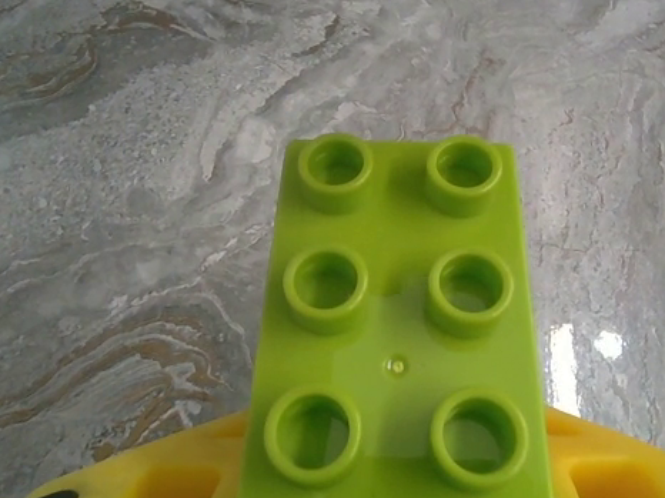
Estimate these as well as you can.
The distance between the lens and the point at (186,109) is 23 cm.
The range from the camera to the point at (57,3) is 26 cm.
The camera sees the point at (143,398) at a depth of 17 cm.
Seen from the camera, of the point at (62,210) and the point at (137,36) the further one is the point at (137,36).
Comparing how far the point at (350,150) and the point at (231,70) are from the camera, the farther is the point at (231,70).
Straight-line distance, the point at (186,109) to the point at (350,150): 18 cm.
